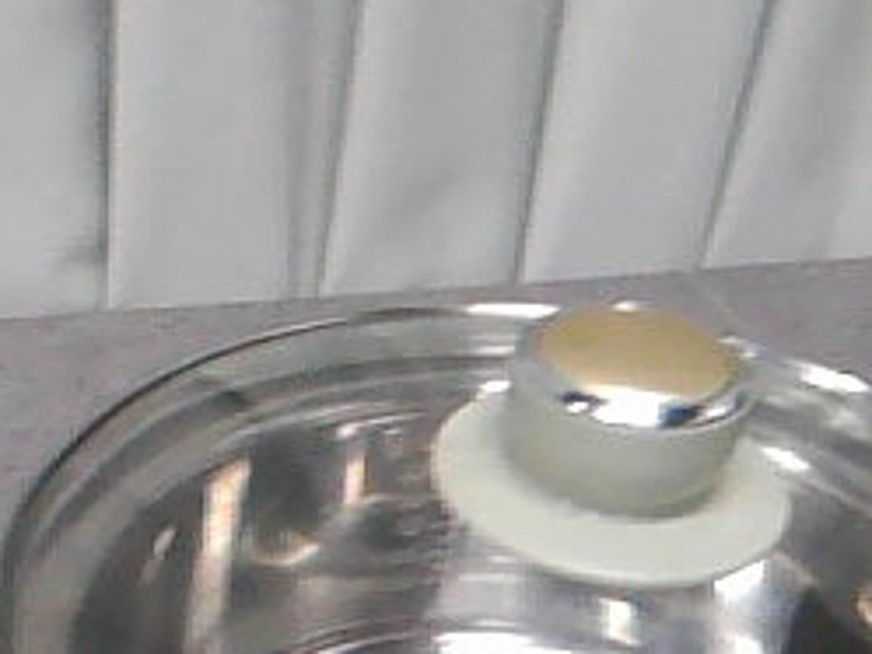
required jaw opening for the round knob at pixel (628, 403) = 4.2 cm
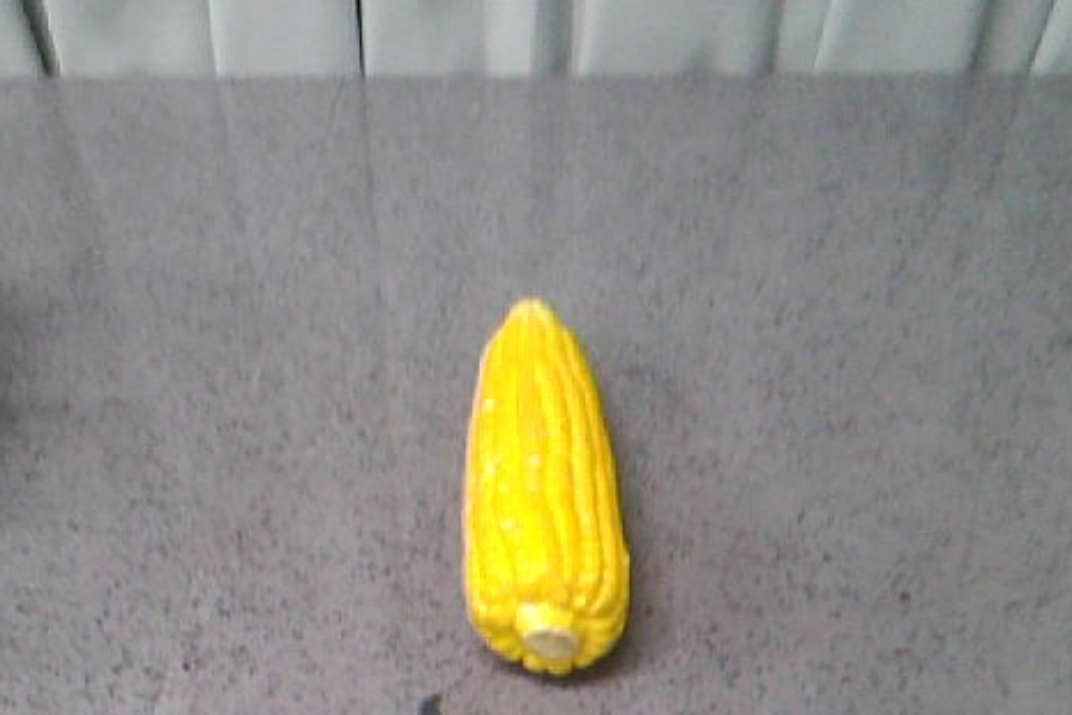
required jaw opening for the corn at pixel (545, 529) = 4.7 cm
